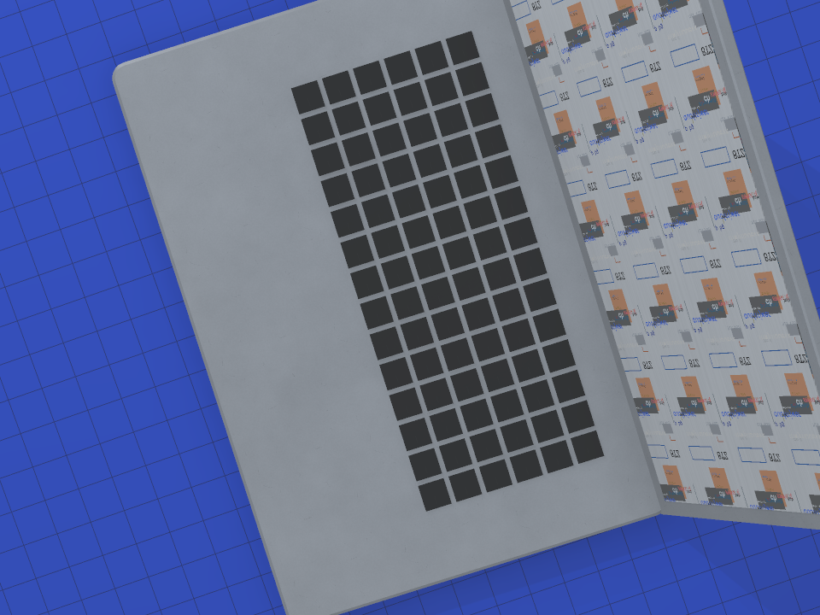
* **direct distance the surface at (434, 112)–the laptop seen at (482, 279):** 0.10 m.
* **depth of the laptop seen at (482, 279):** 1.21 m.
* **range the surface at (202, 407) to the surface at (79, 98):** 0.20 m.
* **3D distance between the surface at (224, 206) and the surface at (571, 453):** 0.25 m.
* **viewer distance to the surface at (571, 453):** 1.22 m.
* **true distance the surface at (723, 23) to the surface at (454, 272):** 0.27 m.
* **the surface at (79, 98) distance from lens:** 1.21 m.
